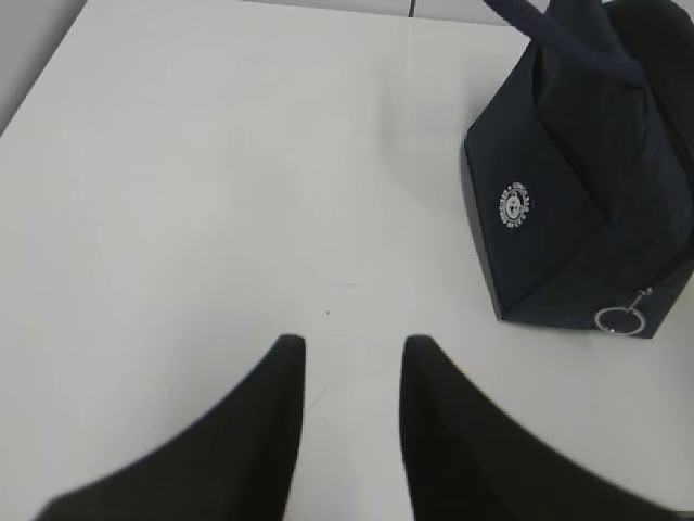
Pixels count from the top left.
Before approaching the handle at 538,26, the arm must first move 10 centimetres right and 8 centimetres up.
Ignoring sideways offset, the handle at 538,26 is ahead of the fingertips along the tool axis by 22 centimetres.
